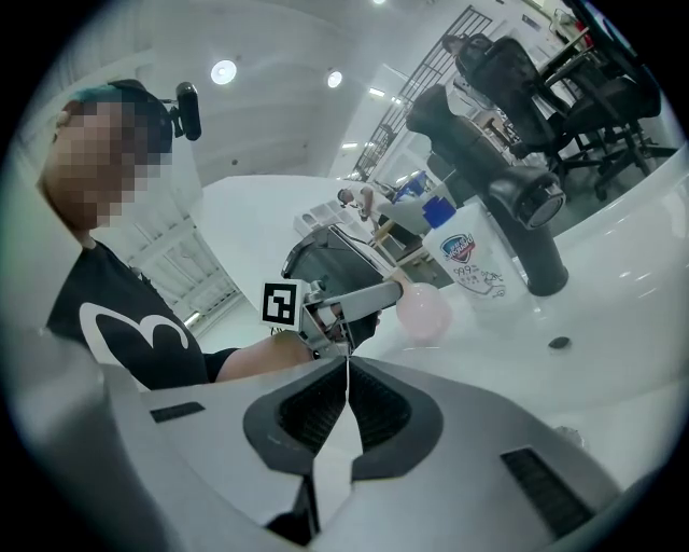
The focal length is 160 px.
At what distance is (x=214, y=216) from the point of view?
1.484 m

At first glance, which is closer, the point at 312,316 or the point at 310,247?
the point at 312,316

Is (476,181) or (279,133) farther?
(279,133)

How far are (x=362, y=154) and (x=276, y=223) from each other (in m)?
4.631

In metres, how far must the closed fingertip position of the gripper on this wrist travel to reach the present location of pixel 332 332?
0.108

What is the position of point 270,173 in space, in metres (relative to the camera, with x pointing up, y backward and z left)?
(3.315, -4.456, 2.473)

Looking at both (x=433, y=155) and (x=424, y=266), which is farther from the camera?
(x=424, y=266)

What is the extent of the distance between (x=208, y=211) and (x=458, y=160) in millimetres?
2207

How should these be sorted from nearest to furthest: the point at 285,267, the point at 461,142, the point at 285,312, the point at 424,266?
the point at 461,142
the point at 285,312
the point at 285,267
the point at 424,266

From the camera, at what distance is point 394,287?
201mm

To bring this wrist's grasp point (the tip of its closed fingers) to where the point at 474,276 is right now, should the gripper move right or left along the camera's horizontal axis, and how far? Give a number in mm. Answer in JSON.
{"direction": "right", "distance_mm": 139}

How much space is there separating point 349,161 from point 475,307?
21.948 feet

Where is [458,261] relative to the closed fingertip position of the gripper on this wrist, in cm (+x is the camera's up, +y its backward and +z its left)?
(6.8, -4.1, -12.1)

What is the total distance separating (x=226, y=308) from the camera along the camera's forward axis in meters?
3.465

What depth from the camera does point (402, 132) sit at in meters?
3.755

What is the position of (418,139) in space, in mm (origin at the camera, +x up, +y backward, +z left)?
(3957, -3687, -2058)

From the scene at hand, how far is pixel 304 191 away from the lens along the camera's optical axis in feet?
10.145

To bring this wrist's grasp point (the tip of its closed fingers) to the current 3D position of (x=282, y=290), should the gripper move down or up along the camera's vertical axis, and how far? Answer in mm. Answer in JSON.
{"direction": "up", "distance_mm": 34}

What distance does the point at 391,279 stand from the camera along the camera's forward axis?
0.234 m

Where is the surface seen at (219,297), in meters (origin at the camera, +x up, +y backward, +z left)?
(-0.531, -3.429, 3.203)

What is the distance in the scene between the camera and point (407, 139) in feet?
12.575

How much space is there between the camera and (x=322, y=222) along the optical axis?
8.747ft

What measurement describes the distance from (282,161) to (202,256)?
4.032 metres

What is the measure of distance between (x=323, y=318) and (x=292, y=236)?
8.169ft

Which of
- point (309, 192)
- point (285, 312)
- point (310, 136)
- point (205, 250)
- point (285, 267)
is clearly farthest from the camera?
point (310, 136)

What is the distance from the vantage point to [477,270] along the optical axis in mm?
138

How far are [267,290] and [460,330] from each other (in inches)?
10.08
